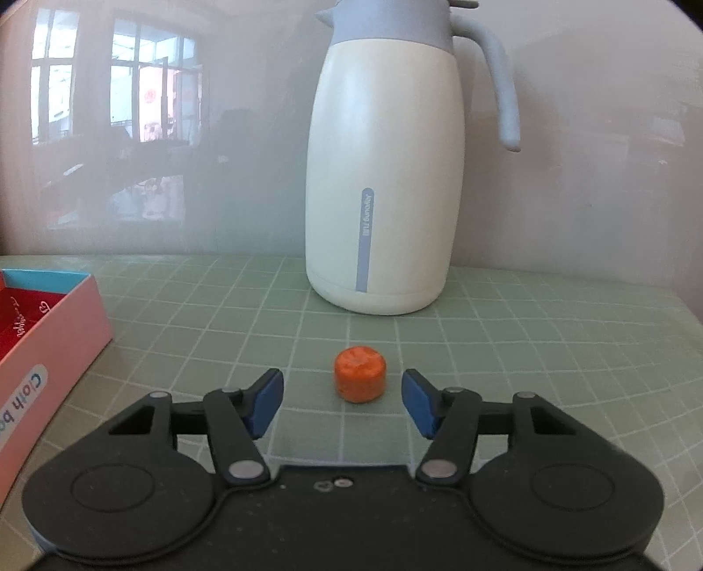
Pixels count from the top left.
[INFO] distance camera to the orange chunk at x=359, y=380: 17 centimetres.
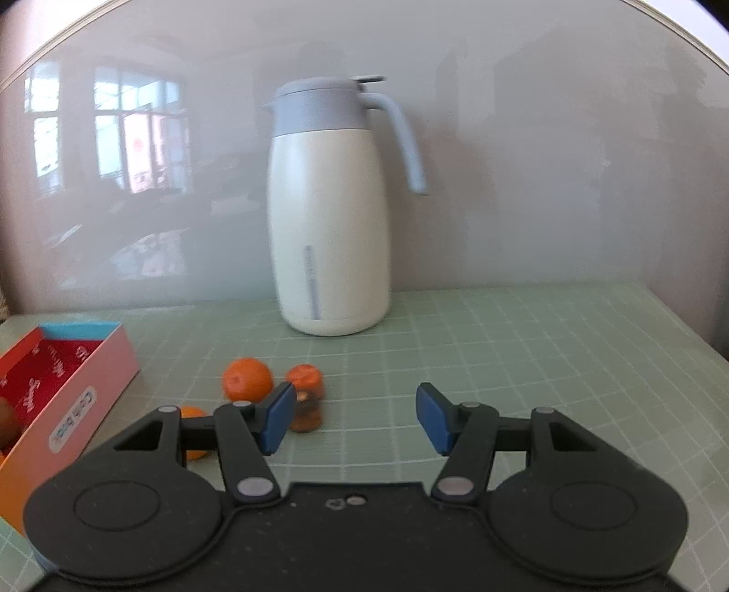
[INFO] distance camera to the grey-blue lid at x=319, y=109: 27 centimetres.
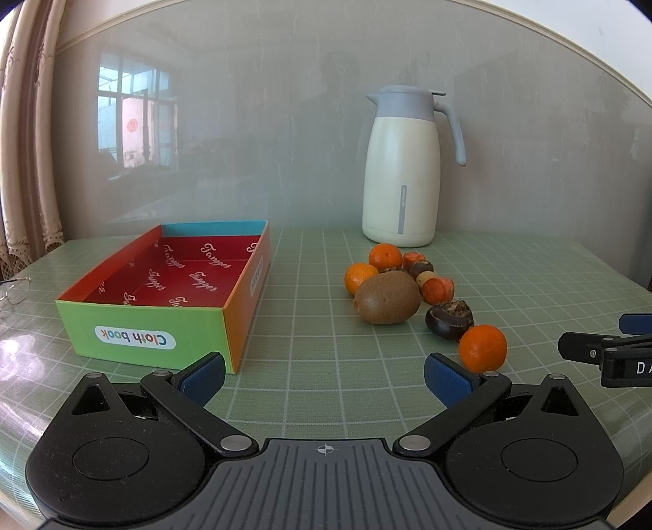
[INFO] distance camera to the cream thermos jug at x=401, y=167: 43 centimetres.
